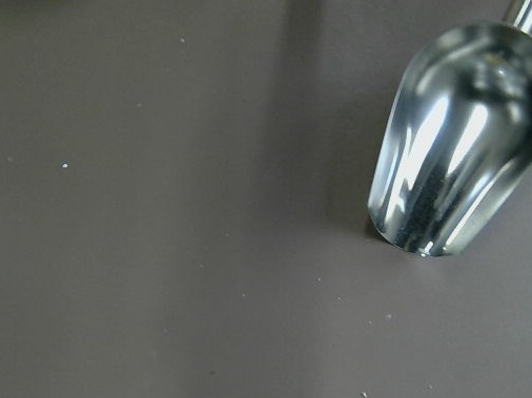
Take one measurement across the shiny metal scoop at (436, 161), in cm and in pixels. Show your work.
Actual size ≈ 15.2 cm
Edges: (384, 236), (527, 33)
Size in pixels = √((527 − 384)² + (236 − 33)²) = 248 px
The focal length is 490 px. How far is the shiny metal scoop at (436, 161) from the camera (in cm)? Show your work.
Distance from the camera = focal length × actual size ÷ size in pixels = 490 × 15.2 ÷ 248 = 30.0 cm
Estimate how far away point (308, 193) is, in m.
0.34
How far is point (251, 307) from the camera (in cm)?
34.0
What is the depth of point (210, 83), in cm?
35.1
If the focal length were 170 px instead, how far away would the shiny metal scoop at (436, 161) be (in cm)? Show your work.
Distance from the camera = focal length × actual size ÷ size in pixels = 170 × 15.2 ÷ 248 = 10.4 cm
